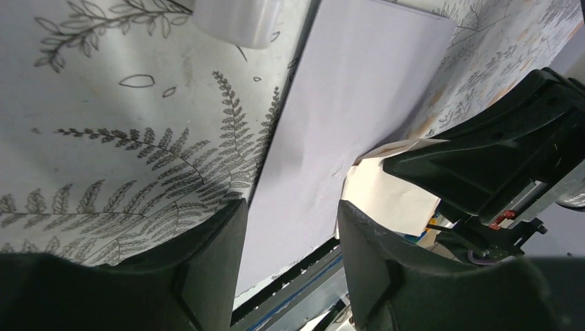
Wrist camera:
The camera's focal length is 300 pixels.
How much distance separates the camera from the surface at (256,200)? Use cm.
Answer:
Close to 16.0 centimetres.
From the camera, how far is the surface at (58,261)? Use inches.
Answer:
About 1.4 inches.
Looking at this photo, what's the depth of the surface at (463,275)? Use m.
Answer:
0.042 metres, roughly.
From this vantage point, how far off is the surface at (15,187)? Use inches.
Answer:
Approximately 2.9 inches.
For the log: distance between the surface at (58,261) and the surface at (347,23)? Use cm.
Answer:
Straight line: 11.5 centimetres.
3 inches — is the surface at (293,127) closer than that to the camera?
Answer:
no
